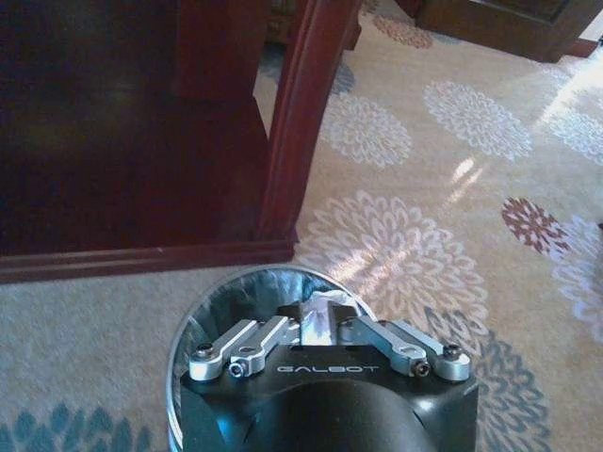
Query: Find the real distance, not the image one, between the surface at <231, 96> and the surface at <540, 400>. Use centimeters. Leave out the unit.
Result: 90.8
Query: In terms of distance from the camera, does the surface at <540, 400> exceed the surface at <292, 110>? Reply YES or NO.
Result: YES
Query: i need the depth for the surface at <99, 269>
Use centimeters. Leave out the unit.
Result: 59.7
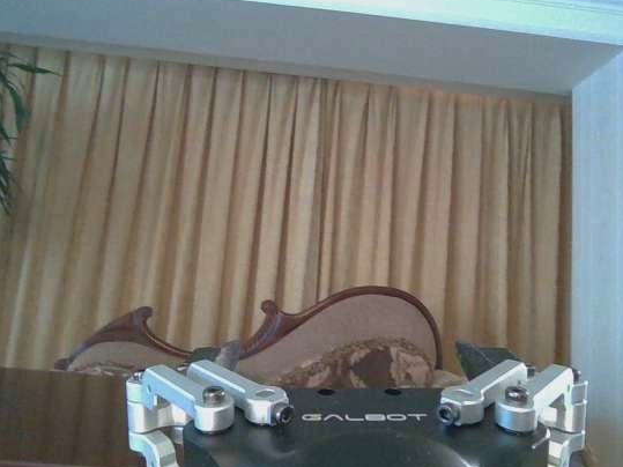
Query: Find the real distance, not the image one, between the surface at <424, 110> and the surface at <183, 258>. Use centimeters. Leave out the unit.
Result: 172.2
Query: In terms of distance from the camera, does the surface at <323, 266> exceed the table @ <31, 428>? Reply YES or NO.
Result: YES
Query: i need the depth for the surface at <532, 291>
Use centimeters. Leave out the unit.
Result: 268.8
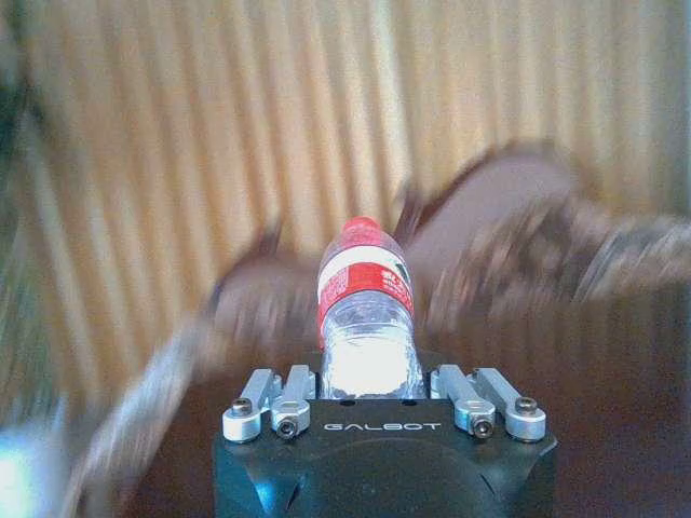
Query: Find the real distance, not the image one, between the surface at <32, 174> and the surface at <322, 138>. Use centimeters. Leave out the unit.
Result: 122.7
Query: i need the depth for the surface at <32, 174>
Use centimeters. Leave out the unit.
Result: 176.9
